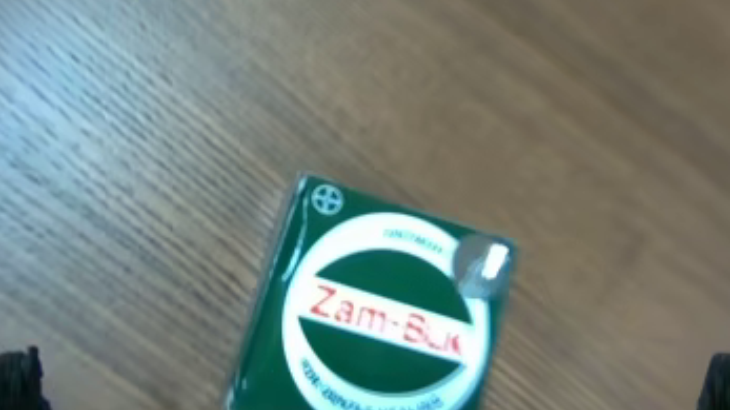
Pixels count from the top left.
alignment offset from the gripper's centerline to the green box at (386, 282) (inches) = 0.1 to the right, then 1.3 down
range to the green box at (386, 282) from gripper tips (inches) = 3.0
